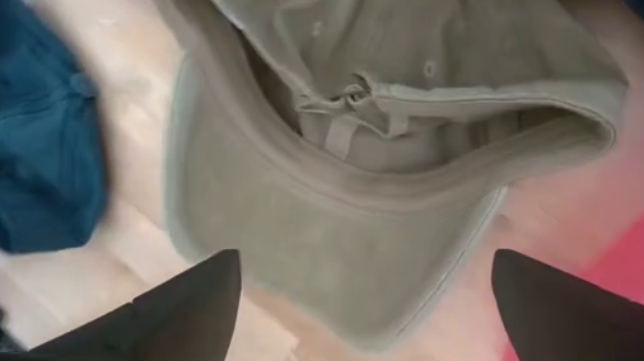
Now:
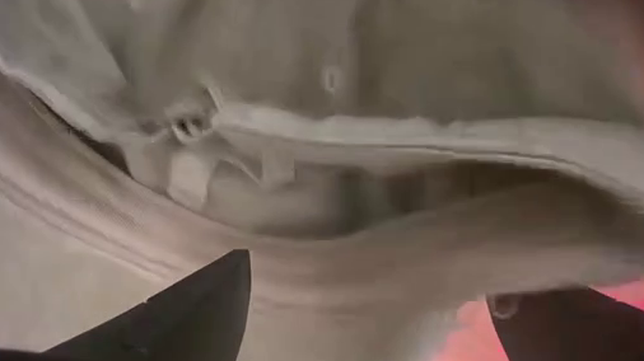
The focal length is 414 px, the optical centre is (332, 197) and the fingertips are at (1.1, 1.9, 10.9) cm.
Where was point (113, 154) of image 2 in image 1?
[298, 122]
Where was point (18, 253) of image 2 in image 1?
[242, 181]
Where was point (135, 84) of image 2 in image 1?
[318, 79]
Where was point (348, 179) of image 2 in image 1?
[440, 130]
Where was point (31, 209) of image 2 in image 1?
[252, 153]
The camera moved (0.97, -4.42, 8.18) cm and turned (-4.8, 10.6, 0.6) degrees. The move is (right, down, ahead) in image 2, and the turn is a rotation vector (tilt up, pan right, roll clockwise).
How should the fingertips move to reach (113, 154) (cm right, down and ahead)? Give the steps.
Match in image 1: (298, 122)
Lens distortion: small
Without the rotation = (298, 122) rotated by (4.8, -10.6, -0.6) degrees = (216, 83)
Shift in x = 216 - 113 = 103 px
Pixels from centre = 216 - 332 = -116 px
Depth = (focal length * move right - pixels from centre * move ahead) / shift = (414 * 0.97 - (-116) * 8.18) / 103 = (401.58 - (-948.88)) / 103 = 1350.46 / 103 = 13.1 cm
Right of the camera = (x - centre x) * depth / focal length = (113 - 332) * 13.1 / 414 = -6.9 cm
Down from the camera = (y - centre y) * depth / focal length = (154 - 197) * 13.1 / 414 = -1.4 cm
From the fingertips = (right, down, depth) - fingertips = (-6.9, -1.4, 13.1) - (1.1, 1.9, 10.9) = (-8.0, -3.3, 2.2) cm
Between the fingers? no
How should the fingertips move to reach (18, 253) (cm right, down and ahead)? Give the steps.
Match in image 1: (242, 181)
Lens distortion: small
Without the rotation = (242, 181) rotated by (4.8, -10.6, -0.6) degrees = (156, 145)
Shift in x = 156 - 18 = 138 px
Pixels from centre = 156 - 332 = -176 px
Depth = (focal length * move right - pixels from centre * move ahead) / shift = (414 * 0.97 - (-176) * 8.18) / 138 = (401.58 - (-1439.68)) / 138 = 1841.26 / 138 = 13.3 cm
Right of the camera = (x - centre x) * depth / focal length = (18 - 332) * 13.3 / 414 = -10.1 cm
Down from the camera = (y - centre y) * depth / focal length = (253 - 197) * 13.3 / 414 = 1.8 cm
From the fingertips = (right, down, depth) - fingertips = (-10.1, 1.8, 13.3) - (1.1, 1.9, 10.9) = (-11.2, -0.1, 2.4) cm
Between the fingers? no
